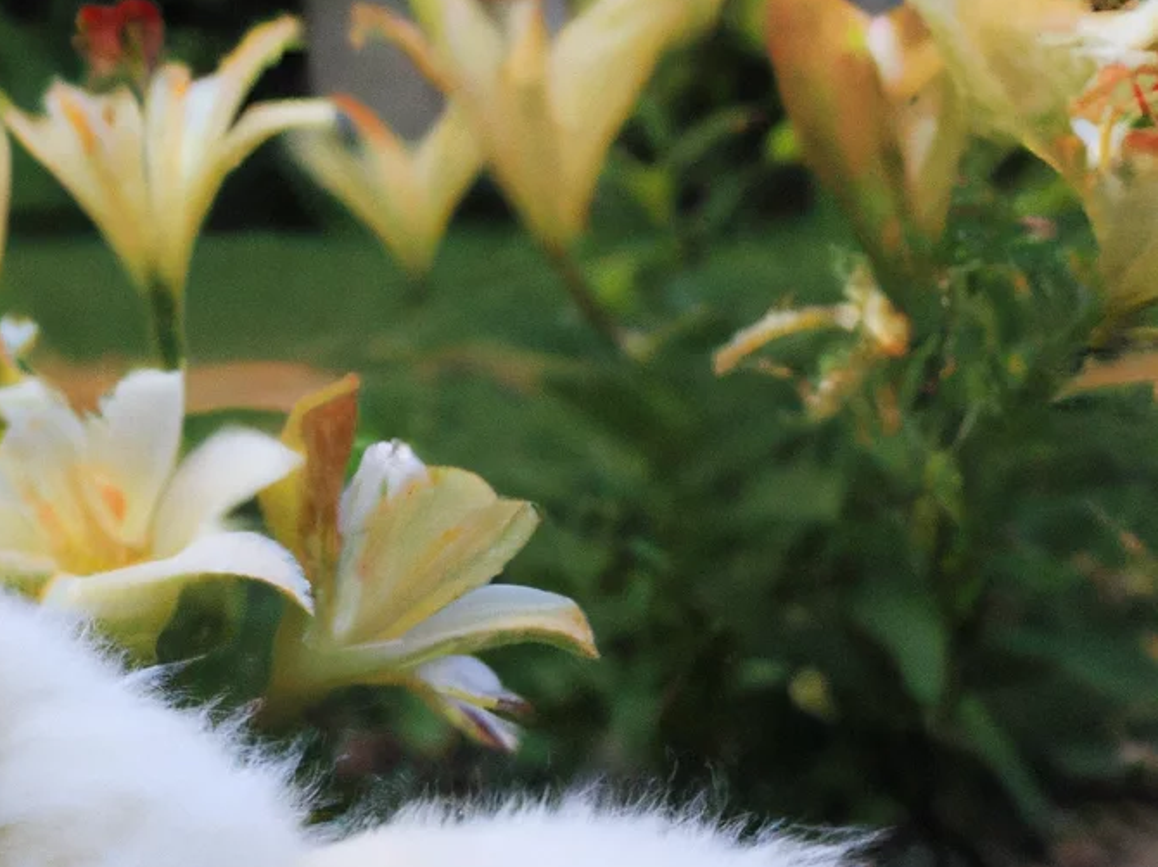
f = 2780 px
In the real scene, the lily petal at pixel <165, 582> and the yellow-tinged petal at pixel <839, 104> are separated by 343 millimetres, point to point.
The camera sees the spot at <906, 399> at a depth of 1045 millimetres.
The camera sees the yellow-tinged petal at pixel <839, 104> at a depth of 1039 millimetres.
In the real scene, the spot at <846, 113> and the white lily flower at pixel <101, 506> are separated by 333 millimetres, point to point.
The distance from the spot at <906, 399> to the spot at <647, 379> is 122 millimetres.
